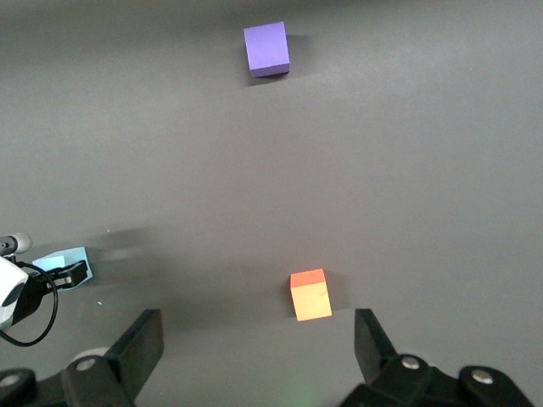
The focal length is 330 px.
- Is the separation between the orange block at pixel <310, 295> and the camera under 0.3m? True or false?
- False.
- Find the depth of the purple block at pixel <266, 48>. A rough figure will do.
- Around 0.50m.
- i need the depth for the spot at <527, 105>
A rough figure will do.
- Around 0.54m.
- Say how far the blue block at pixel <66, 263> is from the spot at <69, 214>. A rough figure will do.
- Around 0.09m.
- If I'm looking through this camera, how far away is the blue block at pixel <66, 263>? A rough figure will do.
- Around 0.59m.
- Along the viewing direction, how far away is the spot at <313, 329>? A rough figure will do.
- Around 0.64m.
